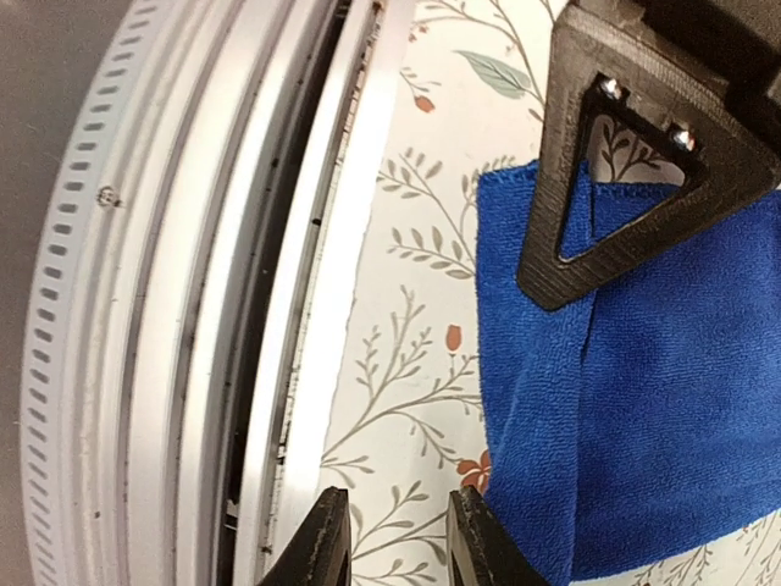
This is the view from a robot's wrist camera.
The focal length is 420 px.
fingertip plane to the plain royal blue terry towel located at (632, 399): 0.030 m
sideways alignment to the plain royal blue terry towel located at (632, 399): 0.079 m right
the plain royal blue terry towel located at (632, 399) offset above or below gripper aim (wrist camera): 0.003 m up
